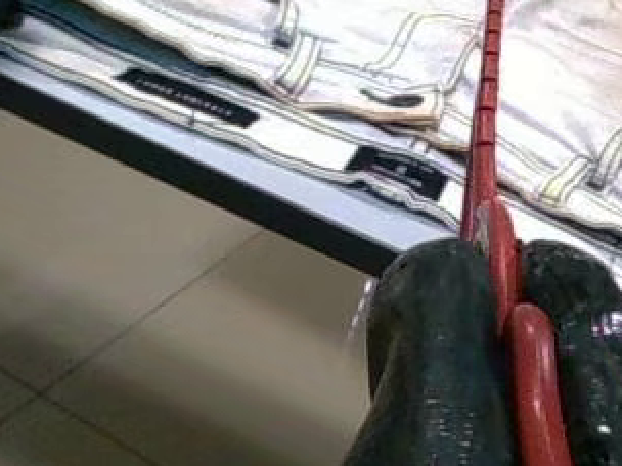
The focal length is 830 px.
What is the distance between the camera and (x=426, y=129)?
1.195 feet

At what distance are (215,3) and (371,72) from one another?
0.269 ft

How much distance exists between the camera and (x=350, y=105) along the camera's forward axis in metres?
0.365

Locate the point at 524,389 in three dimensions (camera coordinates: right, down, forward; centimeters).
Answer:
(1.7, 1.3, 6.6)

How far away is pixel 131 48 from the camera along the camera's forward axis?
0.374 m

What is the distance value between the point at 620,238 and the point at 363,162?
11.2 centimetres

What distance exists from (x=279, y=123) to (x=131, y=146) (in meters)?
0.059

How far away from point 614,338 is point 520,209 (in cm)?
27.7

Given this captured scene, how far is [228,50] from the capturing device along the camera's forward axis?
0.376 metres

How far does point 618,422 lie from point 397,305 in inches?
0.93

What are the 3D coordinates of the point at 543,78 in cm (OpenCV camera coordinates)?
(12.6, -8.4, 44.2)

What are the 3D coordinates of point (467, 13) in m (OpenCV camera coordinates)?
(0.097, -0.136, 0.511)

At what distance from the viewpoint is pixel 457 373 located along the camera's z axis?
0.066m

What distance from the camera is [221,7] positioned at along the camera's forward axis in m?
0.410

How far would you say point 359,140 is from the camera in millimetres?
353

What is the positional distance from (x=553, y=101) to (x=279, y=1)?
0.148 m

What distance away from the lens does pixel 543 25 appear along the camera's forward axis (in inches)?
20.90

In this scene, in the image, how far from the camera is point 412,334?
7.2 cm
